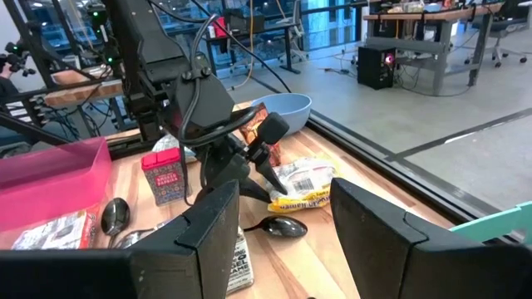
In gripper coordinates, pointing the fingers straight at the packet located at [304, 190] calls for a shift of 2.0 in right and 6.1 in down.
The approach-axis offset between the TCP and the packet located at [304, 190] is 10.7 in.
